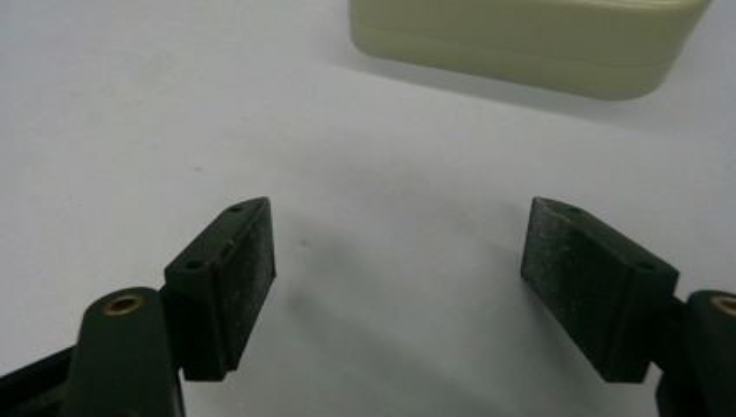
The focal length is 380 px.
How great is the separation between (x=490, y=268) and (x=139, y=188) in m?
0.126

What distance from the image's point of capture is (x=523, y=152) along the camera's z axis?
12.6cm

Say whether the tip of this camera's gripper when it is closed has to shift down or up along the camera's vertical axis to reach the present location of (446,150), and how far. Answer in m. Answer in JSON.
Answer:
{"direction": "up", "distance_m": 0.027}

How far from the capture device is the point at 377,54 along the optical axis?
15.6 cm

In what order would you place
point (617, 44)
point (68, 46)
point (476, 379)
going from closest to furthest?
point (476, 379) → point (617, 44) → point (68, 46)

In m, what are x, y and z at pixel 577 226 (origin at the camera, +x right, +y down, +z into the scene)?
(0.041, 0.004, 0.074)

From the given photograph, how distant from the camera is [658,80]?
0.128m

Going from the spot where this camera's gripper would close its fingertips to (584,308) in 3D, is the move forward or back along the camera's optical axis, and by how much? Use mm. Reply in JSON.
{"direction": "back", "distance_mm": 41}

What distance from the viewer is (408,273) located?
11.0 centimetres

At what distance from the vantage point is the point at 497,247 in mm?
111

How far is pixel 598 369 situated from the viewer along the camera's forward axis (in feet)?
0.222

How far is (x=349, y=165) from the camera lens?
132 mm

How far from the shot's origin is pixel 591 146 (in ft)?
0.407

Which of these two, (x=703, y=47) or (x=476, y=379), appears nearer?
(x=476, y=379)

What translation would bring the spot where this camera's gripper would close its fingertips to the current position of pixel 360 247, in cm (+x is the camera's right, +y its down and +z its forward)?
(-1.1, 0.6, 0.4)

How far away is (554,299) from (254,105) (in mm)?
129

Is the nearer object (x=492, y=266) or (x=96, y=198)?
(x=492, y=266)

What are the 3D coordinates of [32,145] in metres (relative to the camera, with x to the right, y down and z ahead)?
(-0.142, -0.027, 0.159)

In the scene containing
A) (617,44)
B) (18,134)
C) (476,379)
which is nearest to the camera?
(476,379)

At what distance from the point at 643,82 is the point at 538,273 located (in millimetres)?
87

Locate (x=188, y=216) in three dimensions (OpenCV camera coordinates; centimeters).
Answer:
(-6.2, 0.3, 13.0)

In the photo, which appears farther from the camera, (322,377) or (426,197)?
(426,197)

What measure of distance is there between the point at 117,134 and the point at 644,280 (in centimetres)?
18.2

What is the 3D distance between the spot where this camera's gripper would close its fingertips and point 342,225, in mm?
19

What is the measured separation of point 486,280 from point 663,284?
1.92 inches

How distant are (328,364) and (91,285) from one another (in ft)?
0.274

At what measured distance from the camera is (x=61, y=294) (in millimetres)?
121
